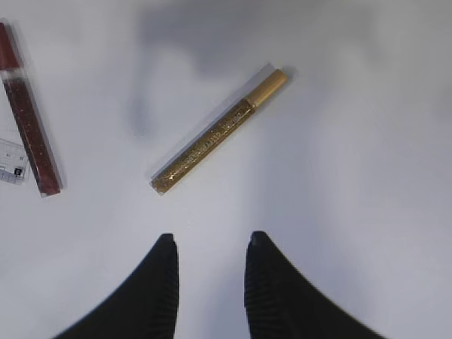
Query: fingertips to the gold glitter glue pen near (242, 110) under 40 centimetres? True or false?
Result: True.
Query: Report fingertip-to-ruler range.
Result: Around 24.1 centimetres, I'd say.
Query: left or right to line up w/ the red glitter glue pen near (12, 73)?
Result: Going by the photo, left.
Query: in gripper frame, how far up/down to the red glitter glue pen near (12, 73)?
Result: You'd move 2.2 centimetres up.
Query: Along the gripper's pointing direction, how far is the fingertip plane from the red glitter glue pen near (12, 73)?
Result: Approximately 18.3 centimetres.
